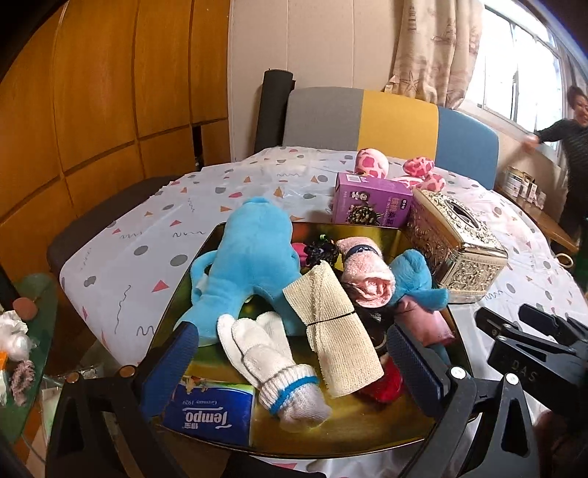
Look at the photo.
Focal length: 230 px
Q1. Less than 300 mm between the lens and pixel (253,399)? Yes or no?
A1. yes

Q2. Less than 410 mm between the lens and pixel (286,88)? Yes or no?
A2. no

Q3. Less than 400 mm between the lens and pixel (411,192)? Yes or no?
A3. yes

